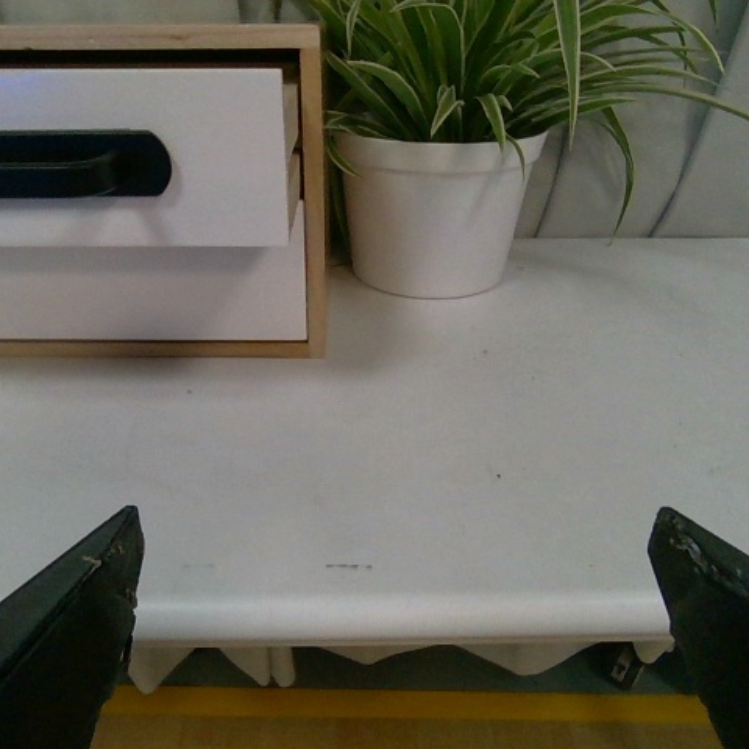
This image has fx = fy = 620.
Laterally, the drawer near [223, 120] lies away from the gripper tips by 5.8 cm to the left.
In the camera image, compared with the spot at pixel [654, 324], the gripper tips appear lower.
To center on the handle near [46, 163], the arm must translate left.
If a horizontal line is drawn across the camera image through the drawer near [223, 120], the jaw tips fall below it.
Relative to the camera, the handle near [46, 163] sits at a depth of 27.5 cm.
